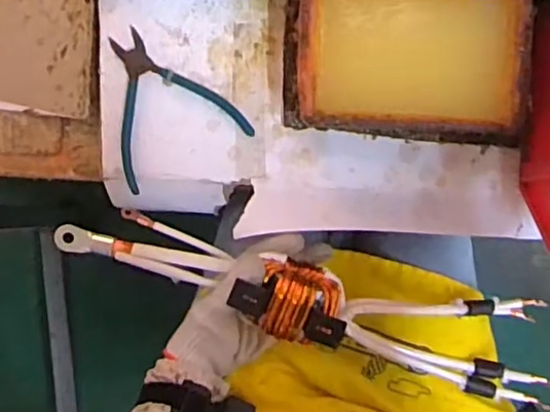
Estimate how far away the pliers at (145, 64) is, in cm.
56.7
